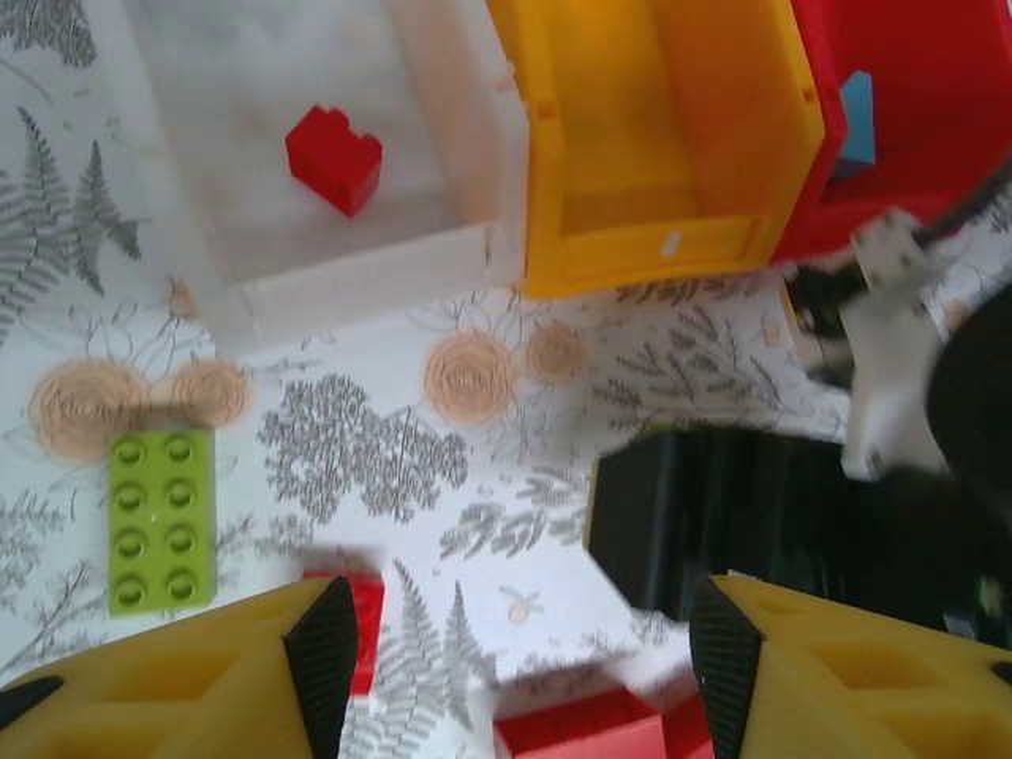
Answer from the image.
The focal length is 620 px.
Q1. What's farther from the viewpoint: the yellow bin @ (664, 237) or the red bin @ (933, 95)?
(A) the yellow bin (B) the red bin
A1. B

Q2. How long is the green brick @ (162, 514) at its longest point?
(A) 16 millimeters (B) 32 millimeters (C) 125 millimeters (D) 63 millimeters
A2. D

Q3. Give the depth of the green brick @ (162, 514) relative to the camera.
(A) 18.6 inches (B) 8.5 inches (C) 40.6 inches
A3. B

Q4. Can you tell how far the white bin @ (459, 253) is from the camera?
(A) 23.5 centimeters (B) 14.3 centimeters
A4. A

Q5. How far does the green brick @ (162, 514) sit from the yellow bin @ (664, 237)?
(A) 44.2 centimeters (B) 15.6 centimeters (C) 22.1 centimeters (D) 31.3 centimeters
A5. C

